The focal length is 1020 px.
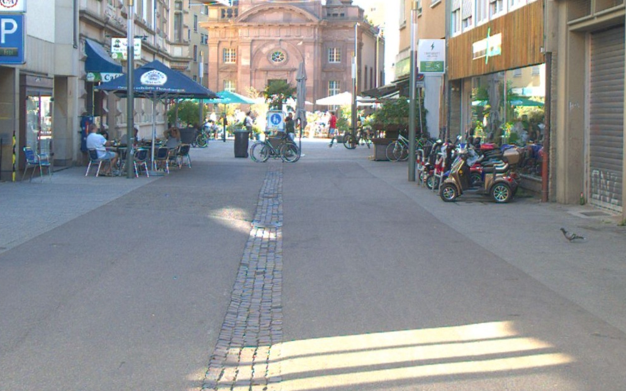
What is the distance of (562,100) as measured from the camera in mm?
19376

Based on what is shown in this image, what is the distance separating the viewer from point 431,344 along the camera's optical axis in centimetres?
741

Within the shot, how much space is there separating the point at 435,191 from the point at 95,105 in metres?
15.5

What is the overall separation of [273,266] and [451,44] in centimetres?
2061

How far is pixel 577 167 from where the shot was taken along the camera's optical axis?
19.1m

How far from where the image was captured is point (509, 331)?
303 inches

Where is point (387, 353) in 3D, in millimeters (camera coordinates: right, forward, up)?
(501, 7005, -1021)

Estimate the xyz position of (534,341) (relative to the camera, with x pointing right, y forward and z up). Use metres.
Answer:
(1.59, 7.46, -1.00)

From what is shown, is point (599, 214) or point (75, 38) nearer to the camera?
point (599, 214)

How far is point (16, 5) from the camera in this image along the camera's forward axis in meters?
21.3

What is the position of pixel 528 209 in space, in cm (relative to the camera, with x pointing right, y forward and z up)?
(383, 1822, -22)

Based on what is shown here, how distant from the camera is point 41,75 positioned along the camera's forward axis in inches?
1008

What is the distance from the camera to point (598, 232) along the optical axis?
48.1ft

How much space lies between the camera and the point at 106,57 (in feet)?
105

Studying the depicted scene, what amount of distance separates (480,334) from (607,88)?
1163 cm

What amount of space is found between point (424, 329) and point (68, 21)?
21888 millimetres

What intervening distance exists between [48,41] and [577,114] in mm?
14230

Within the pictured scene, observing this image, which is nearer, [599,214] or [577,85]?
[599,214]

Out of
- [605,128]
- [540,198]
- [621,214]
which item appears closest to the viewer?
[621,214]

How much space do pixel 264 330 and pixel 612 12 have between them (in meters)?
10.8

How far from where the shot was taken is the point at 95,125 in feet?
102

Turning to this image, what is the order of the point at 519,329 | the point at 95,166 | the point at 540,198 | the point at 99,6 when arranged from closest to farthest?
1. the point at 519,329
2. the point at 540,198
3. the point at 95,166
4. the point at 99,6

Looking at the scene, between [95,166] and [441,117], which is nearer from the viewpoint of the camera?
[95,166]
